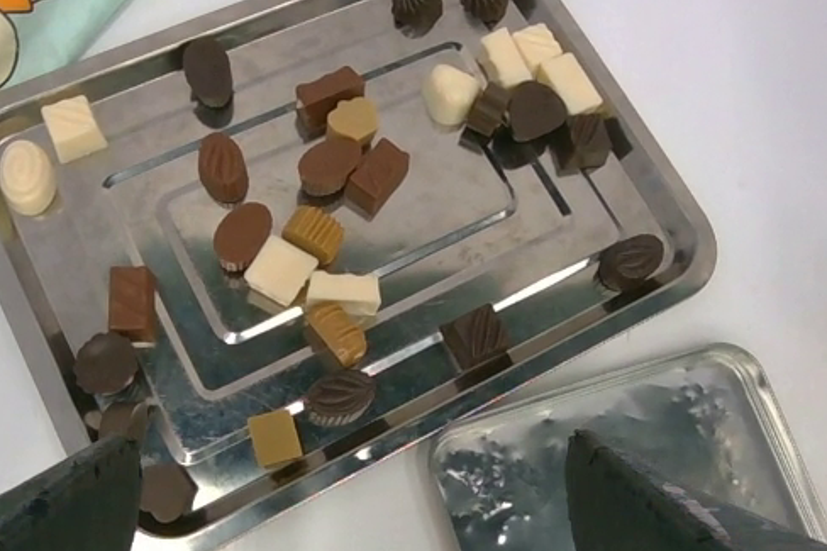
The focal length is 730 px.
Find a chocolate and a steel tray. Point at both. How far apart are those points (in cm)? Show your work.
Chocolate: pixel (382, 173), depth ~ 37.7 cm
Steel tray: pixel (490, 233), depth ~ 39.1 cm
Gap across the image ~ 6.5 cm
Depth gap = 39.1 - 37.7 = 1.4 cm
Distance = sqrt(gap across the image**2 + depth gap**2) = sqrt(6.5**2 + 1.4**2) = 6.6 cm
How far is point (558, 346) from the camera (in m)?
0.369
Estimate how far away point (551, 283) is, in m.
0.387
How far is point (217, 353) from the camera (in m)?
0.359
